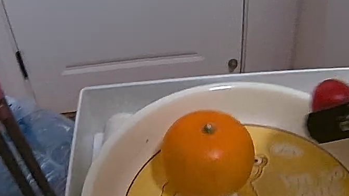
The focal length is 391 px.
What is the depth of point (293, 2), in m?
1.18
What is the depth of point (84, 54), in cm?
129.9
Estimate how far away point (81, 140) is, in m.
0.26
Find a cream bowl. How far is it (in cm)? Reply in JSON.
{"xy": [97, 183], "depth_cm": 23.0}
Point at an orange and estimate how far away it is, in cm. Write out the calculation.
Location: (208, 154)
Endpoints: (163, 169), (252, 141)
Size in the image = sqrt((252 - 163)^2 + (169 - 141)^2) = 93 px
Physical size: about 5.8 cm
Distance from the camera = focal length * physical size / size in the image = 391 * 5.8 / 93 = 24.4 cm
